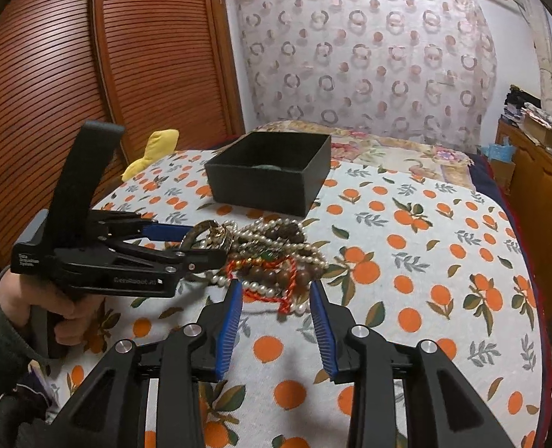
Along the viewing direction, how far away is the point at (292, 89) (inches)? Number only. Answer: 76.5
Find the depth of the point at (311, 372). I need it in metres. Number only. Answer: 0.132
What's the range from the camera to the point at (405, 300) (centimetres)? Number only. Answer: 16.3
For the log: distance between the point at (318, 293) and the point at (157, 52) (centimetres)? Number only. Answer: 117.4
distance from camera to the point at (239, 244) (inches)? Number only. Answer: 8.8
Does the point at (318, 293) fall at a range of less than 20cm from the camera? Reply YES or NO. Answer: YES
